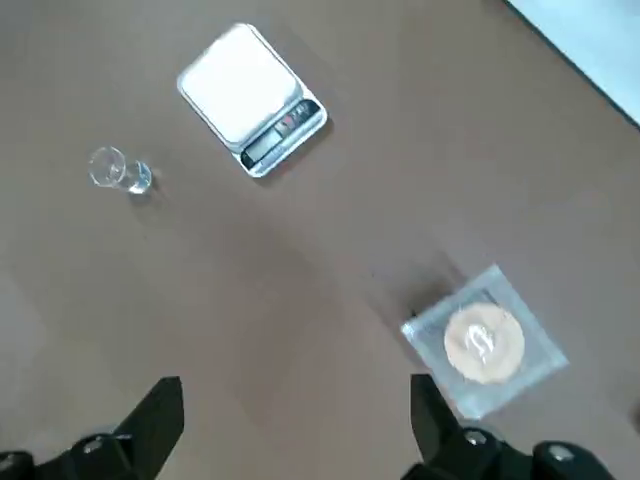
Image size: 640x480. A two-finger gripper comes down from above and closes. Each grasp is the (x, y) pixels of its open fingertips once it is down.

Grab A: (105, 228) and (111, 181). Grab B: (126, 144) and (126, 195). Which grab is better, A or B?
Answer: B

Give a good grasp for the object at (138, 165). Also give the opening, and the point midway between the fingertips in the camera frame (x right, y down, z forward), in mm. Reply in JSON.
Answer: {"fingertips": [[113, 194], [118, 147]], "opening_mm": 73, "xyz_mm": [-312, -108, 586]}

